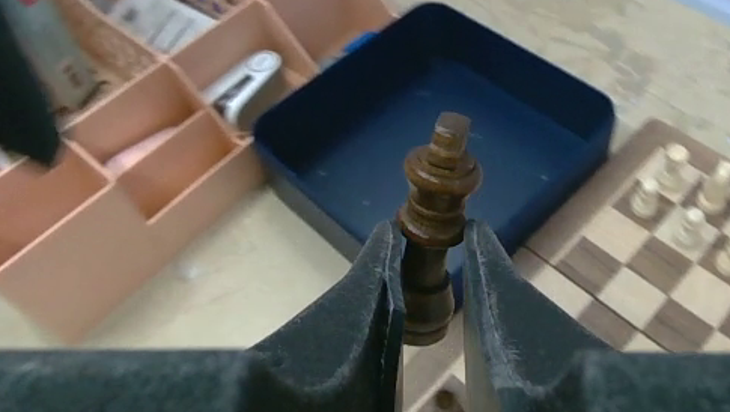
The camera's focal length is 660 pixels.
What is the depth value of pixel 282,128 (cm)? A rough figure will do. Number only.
46
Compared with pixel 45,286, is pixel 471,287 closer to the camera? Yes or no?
yes
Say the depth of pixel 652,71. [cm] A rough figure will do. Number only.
50
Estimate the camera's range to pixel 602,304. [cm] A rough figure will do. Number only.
37
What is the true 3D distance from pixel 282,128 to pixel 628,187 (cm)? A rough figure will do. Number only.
24
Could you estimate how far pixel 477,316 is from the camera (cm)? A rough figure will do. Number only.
9
